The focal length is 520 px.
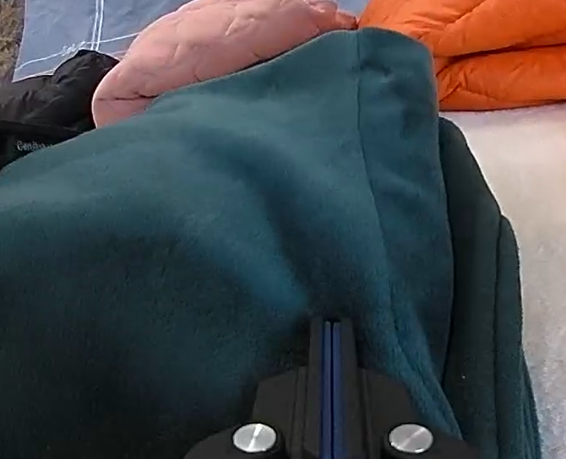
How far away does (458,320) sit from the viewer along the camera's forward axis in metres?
0.150

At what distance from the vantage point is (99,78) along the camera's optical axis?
0.454m

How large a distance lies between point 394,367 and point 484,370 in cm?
3.9

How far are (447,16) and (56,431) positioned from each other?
0.310m

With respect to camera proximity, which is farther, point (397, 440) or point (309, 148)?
point (309, 148)

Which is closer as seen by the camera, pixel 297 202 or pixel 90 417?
pixel 90 417

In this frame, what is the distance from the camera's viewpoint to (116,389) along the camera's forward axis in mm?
105

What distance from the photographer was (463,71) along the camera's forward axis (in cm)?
31.1

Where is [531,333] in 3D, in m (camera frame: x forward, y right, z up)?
(0.181, 0.095, -0.041)

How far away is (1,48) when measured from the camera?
1198 millimetres

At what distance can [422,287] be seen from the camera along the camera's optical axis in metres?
0.144

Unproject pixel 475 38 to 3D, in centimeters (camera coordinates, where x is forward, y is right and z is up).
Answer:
(29.5, 12.0, 12.1)

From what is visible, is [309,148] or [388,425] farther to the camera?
[309,148]

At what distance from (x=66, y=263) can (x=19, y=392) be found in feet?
0.102

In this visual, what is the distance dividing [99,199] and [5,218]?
2.4 centimetres

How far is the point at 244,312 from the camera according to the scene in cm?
11.9

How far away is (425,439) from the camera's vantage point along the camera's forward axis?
0.080m

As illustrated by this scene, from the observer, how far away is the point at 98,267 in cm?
11.3

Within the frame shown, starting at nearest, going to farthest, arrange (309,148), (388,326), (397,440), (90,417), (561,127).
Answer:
(397,440), (90,417), (388,326), (309,148), (561,127)

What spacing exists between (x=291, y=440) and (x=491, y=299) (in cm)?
9.4

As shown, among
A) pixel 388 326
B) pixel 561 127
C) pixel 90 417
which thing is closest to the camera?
pixel 90 417

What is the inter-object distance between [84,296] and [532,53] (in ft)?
1.000

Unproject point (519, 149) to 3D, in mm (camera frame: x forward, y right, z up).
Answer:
(273, 135, 46)
